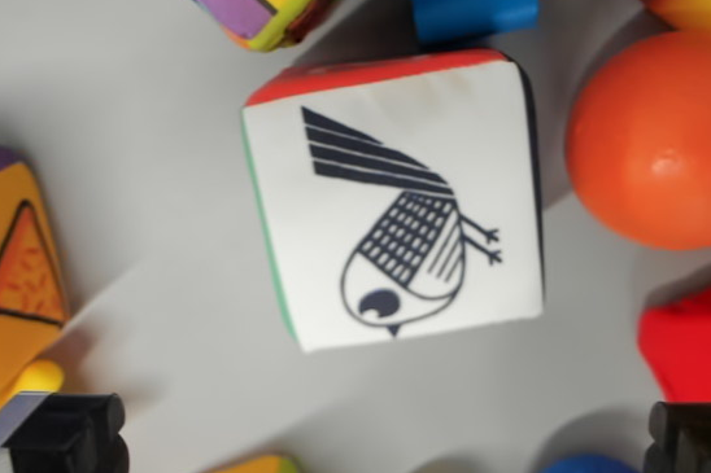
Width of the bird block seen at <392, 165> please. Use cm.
7.7 cm
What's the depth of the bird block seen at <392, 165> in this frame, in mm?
184 mm
